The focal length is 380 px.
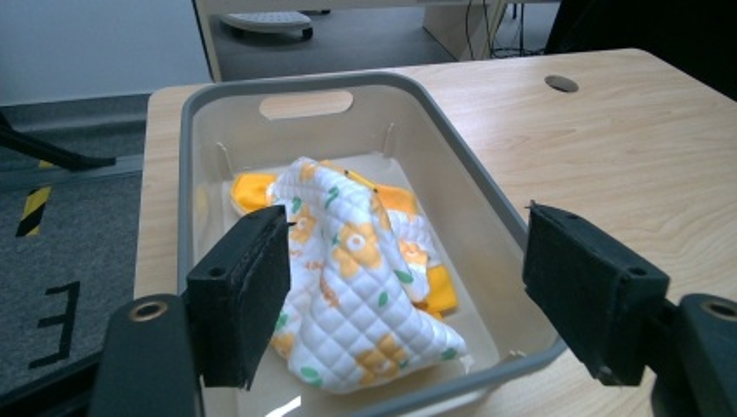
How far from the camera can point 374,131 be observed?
14.68 inches

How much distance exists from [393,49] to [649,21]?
3.293ft

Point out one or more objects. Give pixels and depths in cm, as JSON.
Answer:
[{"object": "bin", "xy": [485, 200], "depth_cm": 25.5}, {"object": "cloth", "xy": [357, 278], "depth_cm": 18.7}]

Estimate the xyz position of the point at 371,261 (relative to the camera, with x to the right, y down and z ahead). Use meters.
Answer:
(0.001, 0.027, 0.190)

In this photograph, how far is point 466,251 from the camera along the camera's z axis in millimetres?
287

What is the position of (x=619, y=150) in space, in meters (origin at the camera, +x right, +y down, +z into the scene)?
(0.299, -0.070, 0.446)

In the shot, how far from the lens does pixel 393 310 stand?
0.189 m

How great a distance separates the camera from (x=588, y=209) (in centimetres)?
37.1

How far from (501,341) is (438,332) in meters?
0.078

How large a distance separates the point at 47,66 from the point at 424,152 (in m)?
1.420

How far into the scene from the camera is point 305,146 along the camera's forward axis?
1.191 feet

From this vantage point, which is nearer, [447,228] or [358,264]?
[358,264]

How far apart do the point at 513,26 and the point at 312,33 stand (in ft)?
3.249

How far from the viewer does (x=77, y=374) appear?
0.195ft

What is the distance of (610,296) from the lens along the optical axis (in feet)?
0.232

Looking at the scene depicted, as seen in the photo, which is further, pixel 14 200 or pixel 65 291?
pixel 14 200

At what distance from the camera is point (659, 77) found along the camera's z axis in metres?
0.595

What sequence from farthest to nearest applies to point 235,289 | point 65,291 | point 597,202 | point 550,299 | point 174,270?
point 65,291 > point 597,202 > point 174,270 > point 550,299 > point 235,289
